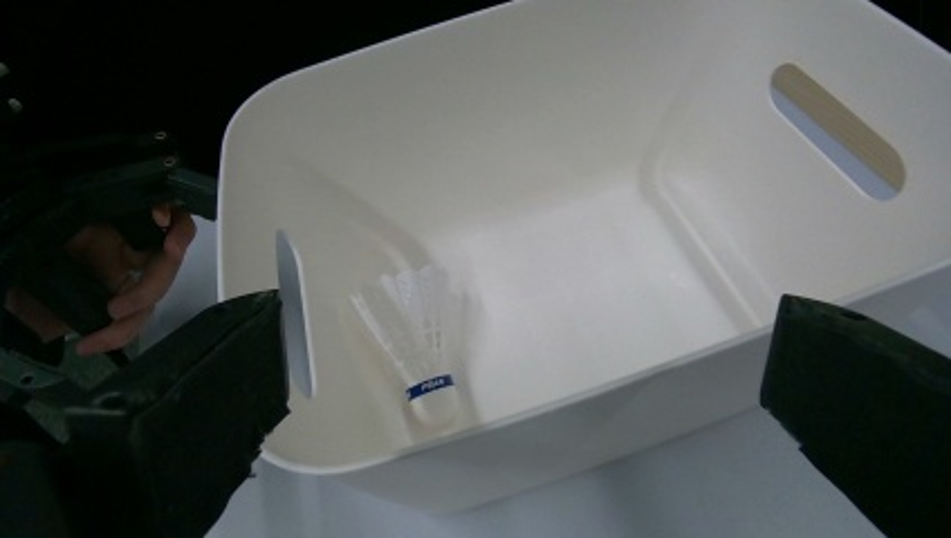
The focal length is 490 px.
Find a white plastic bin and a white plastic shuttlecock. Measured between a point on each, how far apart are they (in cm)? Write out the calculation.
White plastic bin: pixel (564, 149), depth ~ 31.0 cm
White plastic shuttlecock: pixel (407, 305), depth ~ 30.3 cm
Offset across the image ~ 14.0 cm
Depth offset = 31.0 - 30.3 = 0.7 cm
Total distance = sqrt(offset across the image**2 + depth offset**2) = sqrt(14.0**2 + 0.7**2) = 14.0 cm
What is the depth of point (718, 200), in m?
0.308
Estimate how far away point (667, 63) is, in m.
0.280
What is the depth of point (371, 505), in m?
0.254
